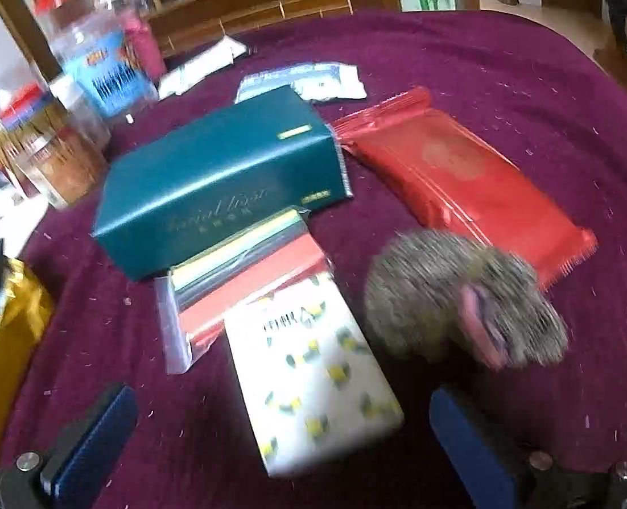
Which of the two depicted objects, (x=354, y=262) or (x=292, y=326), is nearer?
(x=292, y=326)

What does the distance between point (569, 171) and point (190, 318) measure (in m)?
0.265

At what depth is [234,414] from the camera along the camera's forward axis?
0.480 feet

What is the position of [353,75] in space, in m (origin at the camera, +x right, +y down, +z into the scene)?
(0.043, -0.181, 0.321)

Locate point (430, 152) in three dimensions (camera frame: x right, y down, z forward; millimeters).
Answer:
(72, -63, 199)

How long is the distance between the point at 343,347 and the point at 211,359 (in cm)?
7.4

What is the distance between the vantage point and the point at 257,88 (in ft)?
1.066

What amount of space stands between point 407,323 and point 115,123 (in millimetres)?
453

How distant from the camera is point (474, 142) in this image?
0.648 feet

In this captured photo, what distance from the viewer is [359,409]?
11.7 cm

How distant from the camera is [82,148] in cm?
28.9

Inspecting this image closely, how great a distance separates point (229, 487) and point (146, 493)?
0.046 meters

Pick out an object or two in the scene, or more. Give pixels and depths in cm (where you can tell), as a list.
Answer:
- white flat packet [301, 82]
- white patterned tissue pack [314, 389]: 12.5 cm
- red flat pack [461, 179]: 18.0 cm
- green tissue box [223, 181]: 17.6 cm

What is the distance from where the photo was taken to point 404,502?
4.29 inches

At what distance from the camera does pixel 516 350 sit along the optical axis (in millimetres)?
117

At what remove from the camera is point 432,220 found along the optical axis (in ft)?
0.595

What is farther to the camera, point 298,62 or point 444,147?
point 298,62
